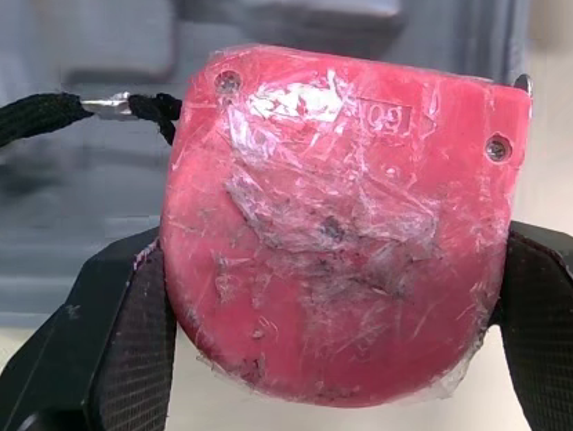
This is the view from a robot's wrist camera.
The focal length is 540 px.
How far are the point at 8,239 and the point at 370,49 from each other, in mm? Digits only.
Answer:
86
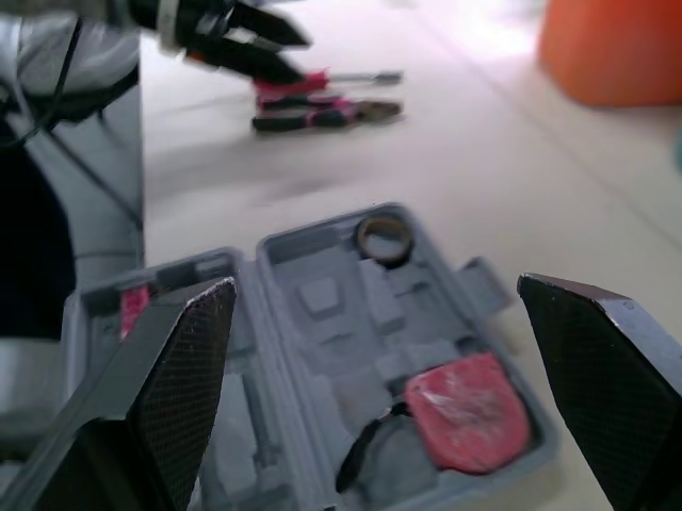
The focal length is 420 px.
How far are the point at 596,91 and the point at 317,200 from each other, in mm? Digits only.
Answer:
318
